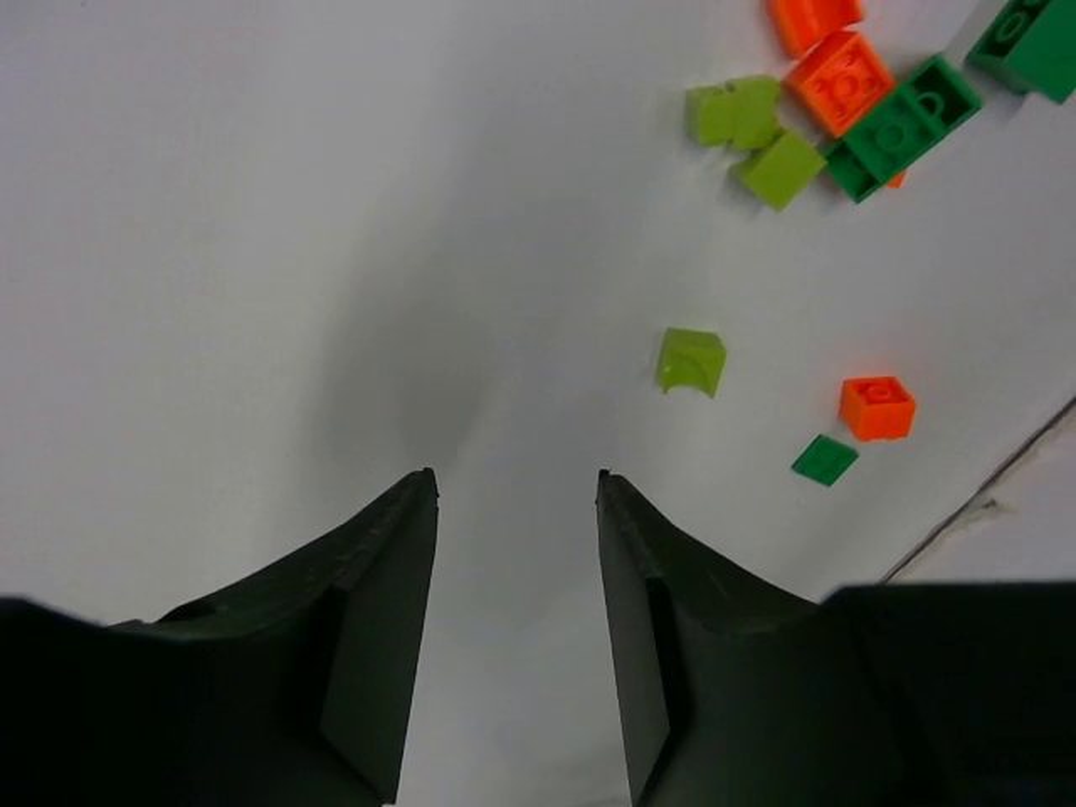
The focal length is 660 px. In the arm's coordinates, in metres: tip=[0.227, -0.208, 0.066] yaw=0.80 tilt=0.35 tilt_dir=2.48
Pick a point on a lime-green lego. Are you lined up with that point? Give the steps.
Lime-green lego: at (693, 353)
Where the gripper would land: (528, 362)
Error right in the picture: about 0.048 m
Error up in the picture: about 0.008 m
Picture right, in the arm's axes = (cos(yaw), sin(yaw)) = (cos(0.80), sin(0.80)) = (0.697, 0.717)
Picture up, in the arm's axes = (-sin(yaw), cos(yaw)) = (-0.717, 0.697)
Move = error right * picture right + error up * picture up = 0.048 * (0.697, 0.717) + 0.008 * (-0.717, 0.697) = (0.028, 0.040) m
Goal = tip + move = (0.227, -0.208) + (0.028, 0.040) = (0.255, -0.168) m
Length of the move = sqrt(0.028^2 + 0.040^2) = 0.049 m
Lined up (within 0.02 m)? 0.049 >= 0.02, so no
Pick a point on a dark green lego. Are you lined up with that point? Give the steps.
Dark green lego: at (828, 458)
Where the gripper would land: (528, 362)
Error right in the picture: about 0.101 m
Error up in the picture: about -0.036 m
Picture right, in the arm's axes = (cos(yaw), sin(yaw)) = (cos(0.80), sin(0.80)) = (0.697, 0.717)
Picture up, in the arm's axes = (-sin(yaw), cos(yaw)) = (-0.717, 0.697)
Move = error right * picture right + error up * picture up = 0.101 * (0.697, 0.717) + (-0.036) * (-0.717, 0.697) = (0.096, 0.047) m
Goal = tip + move = (0.227, -0.208) + (0.096, 0.047) = (0.323, -0.161) m
Length of the move = sqrt(0.096^2 + 0.047^2) = 0.107 m
Lined up (within 0.02 m)? 0.107 >= 0.02, so no
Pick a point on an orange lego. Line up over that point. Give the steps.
Orange lego: at (876, 404)
Where the gripper would land: (528, 362)
Error right in the picture: about 0.106 m
Error up in the picture: about -0.009 m
Picture right, in the arm's axes = (cos(yaw), sin(yaw)) = (cos(0.80), sin(0.80)) = (0.697, 0.717)
Picture up, in the arm's axes = (-sin(yaw), cos(yaw)) = (-0.717, 0.697)
Move = error right * picture right + error up * picture up = 0.106 * (0.697, 0.717) + (-0.009) * (-0.717, 0.697) = (0.080, 0.070) m
Goal = tip + move = (0.227, -0.208) + (0.080, 0.070) = (0.307, -0.138) m
Length of the move = sqrt(0.080^2 + 0.070^2) = 0.106 m
Lined up before moving (within 0.02 m)? 0.106 >= 0.02, so no
